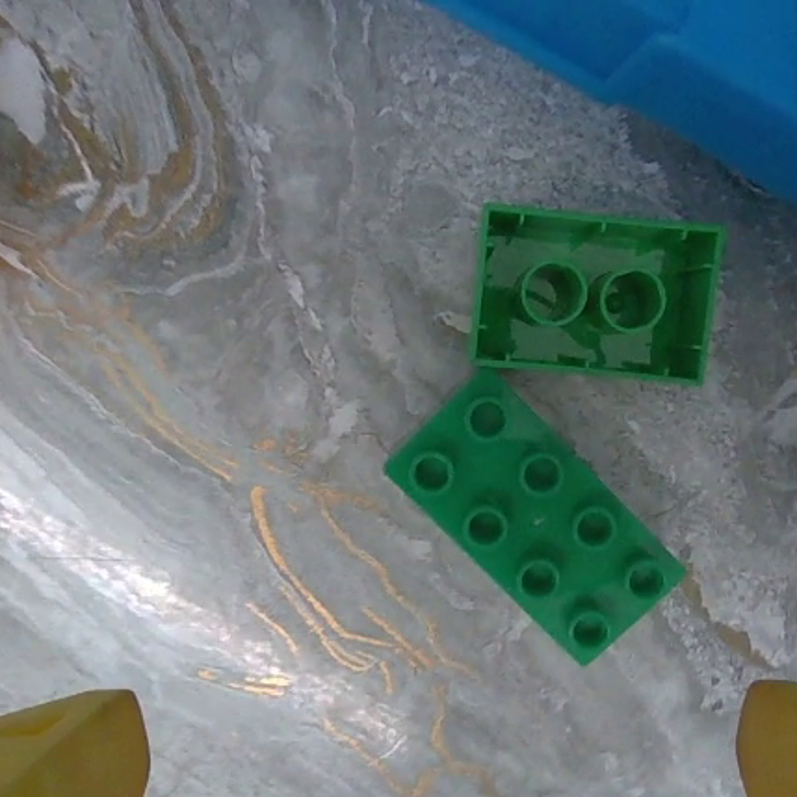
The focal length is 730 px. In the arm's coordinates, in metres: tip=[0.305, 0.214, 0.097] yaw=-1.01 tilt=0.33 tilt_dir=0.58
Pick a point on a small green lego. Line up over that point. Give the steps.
Small green lego: pixel (483, 469)
Going straight down, the gripper lands at: (443, 554)
Error right in the picture ≈ 0.009 m
Error up in the picture ≈ 0.023 m
Picture right, in the arm's axes = (cos(yaw), sin(yaw)) = (cos(-1.01), sin(-1.01)) = (0.532, -0.847)
Picture up, in the arm's axes = (-sin(yaw), cos(yaw)) = (0.847, 0.532)
Move = error right · picture right + error up · picture up = 0.009 · (0.532, -0.847) + 0.023 · (0.847, 0.532) = (0.024, 0.005) m
Goal = tip + move = (0.305, 0.214) + (0.024, 0.005) = (0.329, 0.219) m
Length of the move = √(0.024² + 0.005²) = 0.025 m
Lined up to begin with (within 0.02 m)? 0.025 ≥ 0.02, so no
